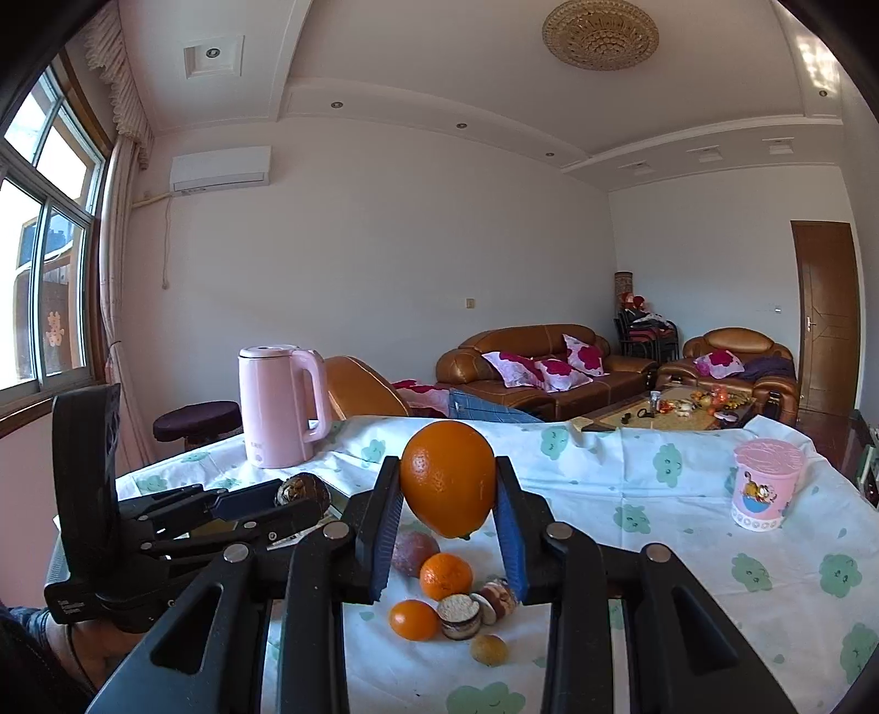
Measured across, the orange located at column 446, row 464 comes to three centimetres.
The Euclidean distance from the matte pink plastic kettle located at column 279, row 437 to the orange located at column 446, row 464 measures fifty-five centimetres.
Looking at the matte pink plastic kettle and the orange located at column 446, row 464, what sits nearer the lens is the orange.
